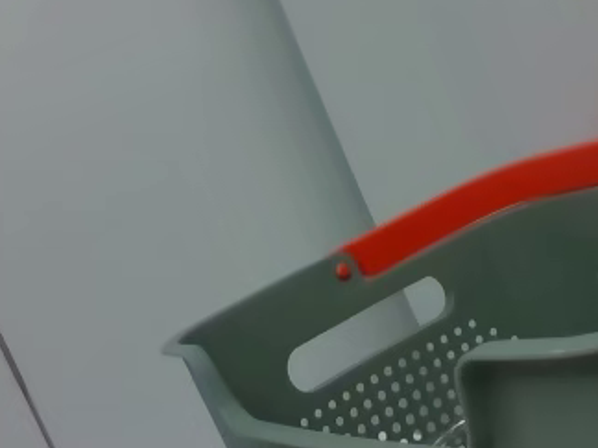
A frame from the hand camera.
**Question:** How far apart, point to point, are the surface at (283,70) and the bin @ (595,434) (centimetres)?
**Answer:** 72.1

**Question:** Distance between the surface at (203,183) and the surface at (172,96) please
In centimetres, please.
**Answer:** 7.7

**Question:** What depth does the camera see the surface at (275,306) at (centimetres)?
**Answer:** 60.7

**Question:** What is the direct line distance between the surface at (362,41) and the surface at (388,200) (centimetres)?
**Answer:** 14.1

**Question:** Distance of the bin @ (595,434) from the lens (centimetres)?
**Answer:** 28.9

